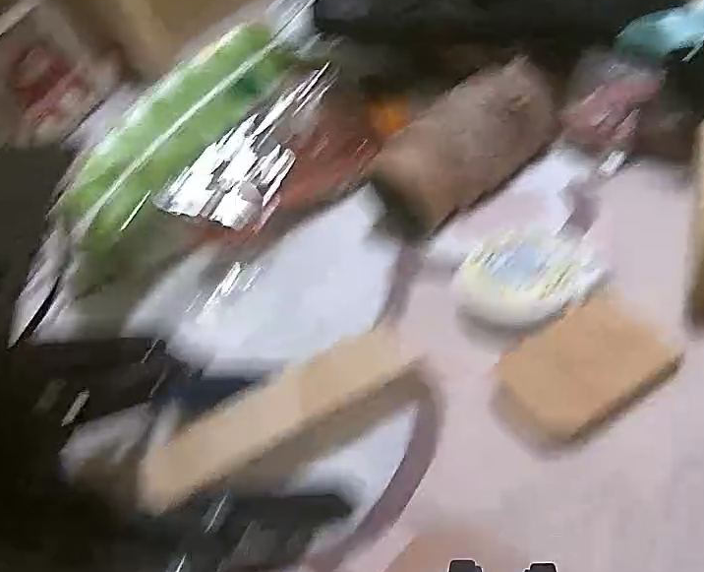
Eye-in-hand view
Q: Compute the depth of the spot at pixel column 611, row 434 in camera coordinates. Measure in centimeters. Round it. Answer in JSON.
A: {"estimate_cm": 16}
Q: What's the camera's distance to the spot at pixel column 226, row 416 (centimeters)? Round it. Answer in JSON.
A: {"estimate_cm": 22}
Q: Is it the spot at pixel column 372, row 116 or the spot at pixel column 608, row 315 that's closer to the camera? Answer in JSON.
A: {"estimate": "spot at pixel column 608, row 315"}
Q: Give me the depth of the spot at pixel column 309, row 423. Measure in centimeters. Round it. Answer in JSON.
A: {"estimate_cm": 20}
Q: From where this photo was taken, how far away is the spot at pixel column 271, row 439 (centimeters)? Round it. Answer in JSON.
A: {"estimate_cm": 20}
